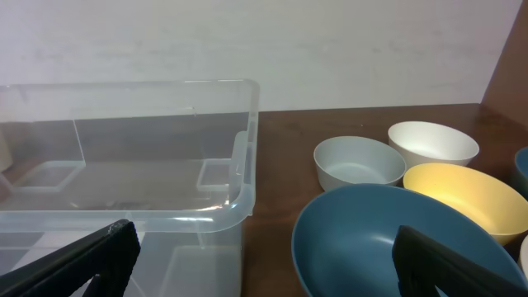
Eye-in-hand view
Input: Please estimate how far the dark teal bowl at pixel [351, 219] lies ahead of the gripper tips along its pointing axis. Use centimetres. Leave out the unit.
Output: 15.8
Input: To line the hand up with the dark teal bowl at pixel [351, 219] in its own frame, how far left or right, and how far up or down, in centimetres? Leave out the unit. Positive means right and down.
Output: [9.5, 11.9]
